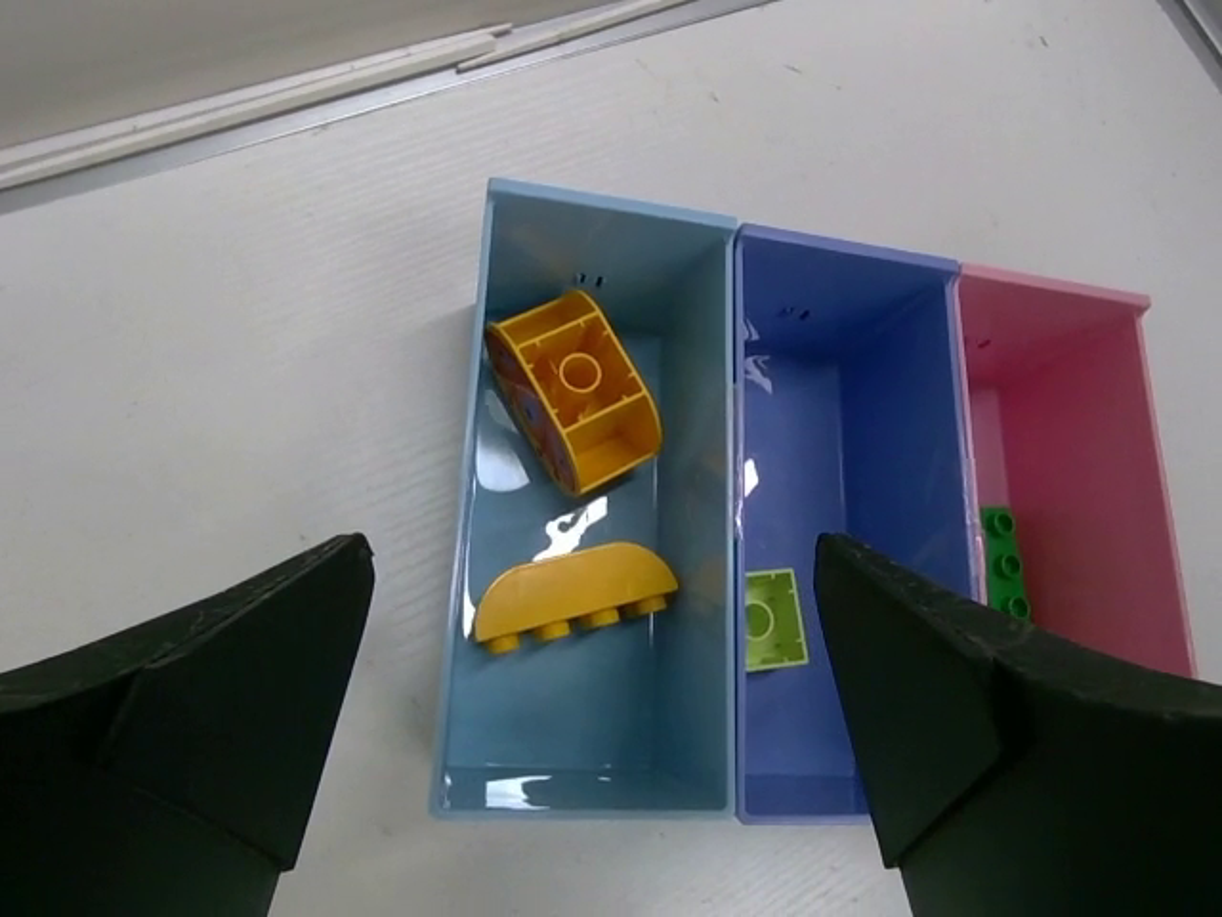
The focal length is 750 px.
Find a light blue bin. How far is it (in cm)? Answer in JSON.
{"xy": [575, 747], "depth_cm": 24.3}
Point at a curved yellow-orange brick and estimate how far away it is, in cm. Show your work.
Position in the image: (575, 597)
Endpoints: (475, 618), (669, 568)
Apparent span = sqrt((669 - 475)^2 + (618 - 568)^2) = 200 px
Actual span: about 6.1 cm
Depth = focal length * actual span / apparent span = 750 * 6.1 / 200 = 22.9 cm
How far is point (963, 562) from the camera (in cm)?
21.9
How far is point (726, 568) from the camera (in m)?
0.200
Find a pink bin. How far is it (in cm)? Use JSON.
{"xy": [1060, 421], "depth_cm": 28.1}
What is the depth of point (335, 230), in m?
0.274
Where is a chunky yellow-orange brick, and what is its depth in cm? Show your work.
Position in the image: (575, 390)
Endpoints: (528, 310), (620, 476)
Apparent span = sqrt((620 - 528)^2 + (476 - 310)^2) = 190 px
Actual span: about 6.3 cm
Depth = focal length * actual span / apparent span = 750 * 6.3 / 190 = 24.9 cm
